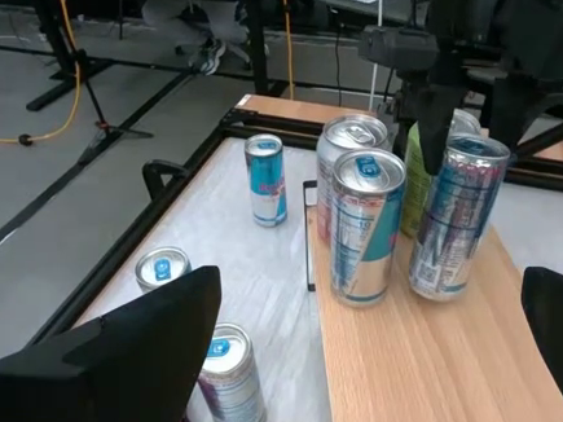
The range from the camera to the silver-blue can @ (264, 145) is 57.7 cm.
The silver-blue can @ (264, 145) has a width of 4.7 cm.
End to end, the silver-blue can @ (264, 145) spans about 13.8 cm.
